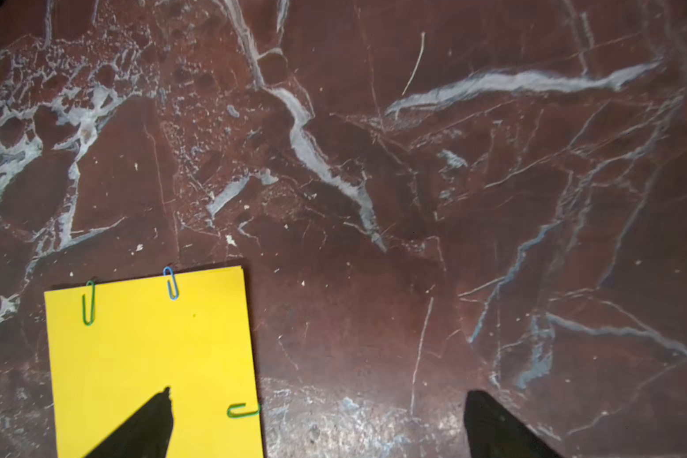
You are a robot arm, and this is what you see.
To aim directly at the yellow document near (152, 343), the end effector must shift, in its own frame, down.
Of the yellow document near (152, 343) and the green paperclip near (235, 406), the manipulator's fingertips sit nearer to the green paperclip.
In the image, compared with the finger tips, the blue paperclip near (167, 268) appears higher.
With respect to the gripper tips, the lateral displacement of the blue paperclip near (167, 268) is 99 millimeters left.
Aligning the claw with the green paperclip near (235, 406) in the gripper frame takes 51 millimeters left and 79 millimeters down.
